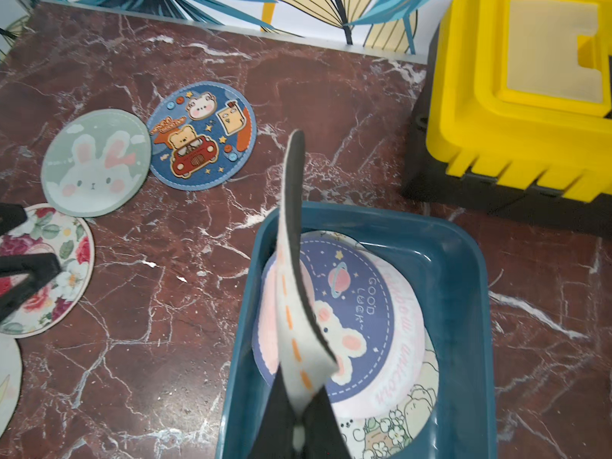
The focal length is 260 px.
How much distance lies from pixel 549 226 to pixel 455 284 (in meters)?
0.159

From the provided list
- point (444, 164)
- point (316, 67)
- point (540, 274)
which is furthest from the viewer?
point (316, 67)

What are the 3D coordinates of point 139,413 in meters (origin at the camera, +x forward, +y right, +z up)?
(0.312, -0.206, -0.212)

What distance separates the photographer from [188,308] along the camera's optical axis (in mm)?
342

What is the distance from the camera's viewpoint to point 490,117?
0.202 m

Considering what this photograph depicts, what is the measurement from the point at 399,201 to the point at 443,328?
0.161m

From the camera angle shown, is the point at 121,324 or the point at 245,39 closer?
the point at 121,324

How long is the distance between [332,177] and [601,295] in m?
0.367

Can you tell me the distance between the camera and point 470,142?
8.64 inches

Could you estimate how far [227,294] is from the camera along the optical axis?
34.5 cm

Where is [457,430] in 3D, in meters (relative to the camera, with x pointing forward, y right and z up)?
(0.281, 0.159, -0.198)

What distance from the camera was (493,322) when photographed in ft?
1.088

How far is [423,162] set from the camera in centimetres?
25.8

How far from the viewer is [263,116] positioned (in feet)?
1.347

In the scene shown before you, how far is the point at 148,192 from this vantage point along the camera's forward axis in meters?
0.383

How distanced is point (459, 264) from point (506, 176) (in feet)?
0.353

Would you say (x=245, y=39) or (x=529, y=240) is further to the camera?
(x=245, y=39)
